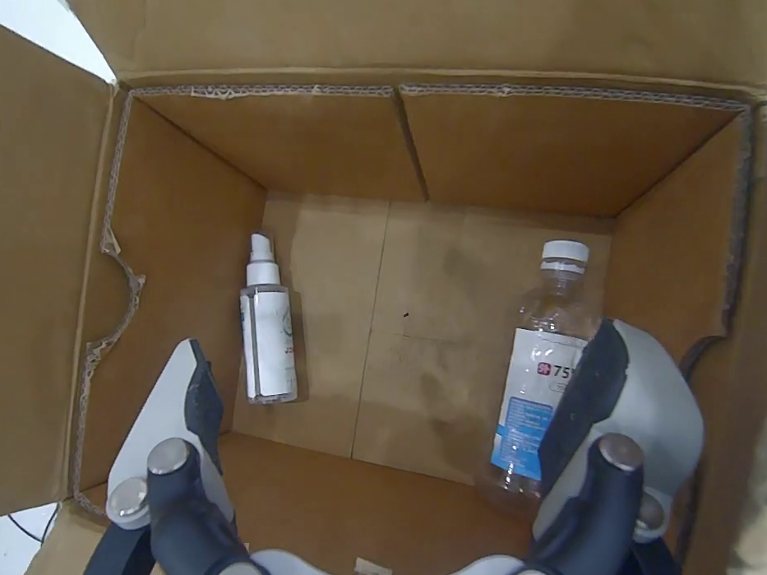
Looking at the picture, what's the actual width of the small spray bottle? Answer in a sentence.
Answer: The small spray bottle is approximately 3.9 cm in width.
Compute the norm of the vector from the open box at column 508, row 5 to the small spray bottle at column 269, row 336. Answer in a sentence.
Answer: The estimated distance from the small spray bottle to the open box is 25.6 cm.
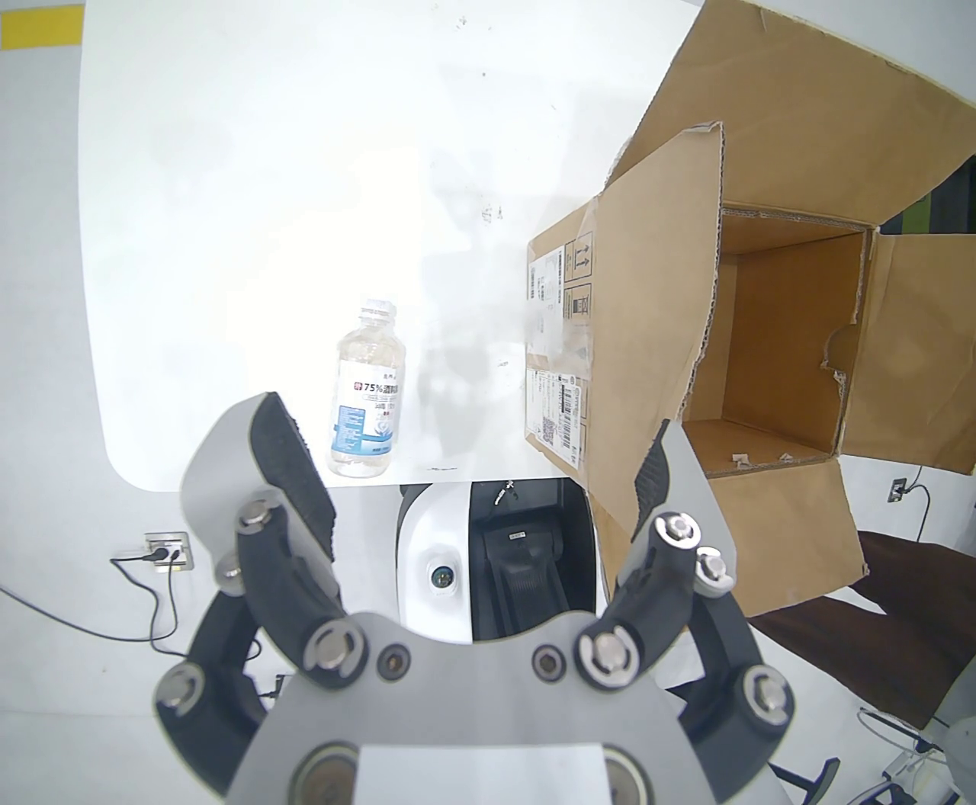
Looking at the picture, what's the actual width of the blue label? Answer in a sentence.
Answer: The blue label is approximately 5.8 cm in width.
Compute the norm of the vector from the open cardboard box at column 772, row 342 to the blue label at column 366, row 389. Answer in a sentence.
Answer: The estimated distance from the blue label to the open cardboard box is 48.0 cm.
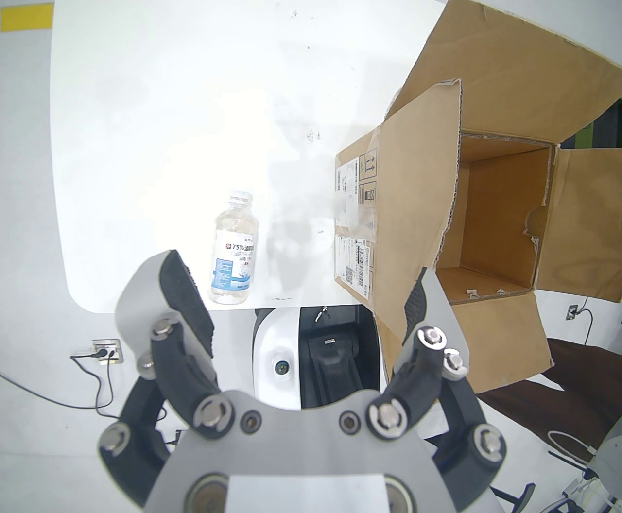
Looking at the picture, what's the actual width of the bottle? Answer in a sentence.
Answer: The bottle is approximately 6.9 cm in width.
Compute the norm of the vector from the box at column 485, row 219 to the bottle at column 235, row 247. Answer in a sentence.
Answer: The estimated distance from the bottle to the box is 47.6 cm.
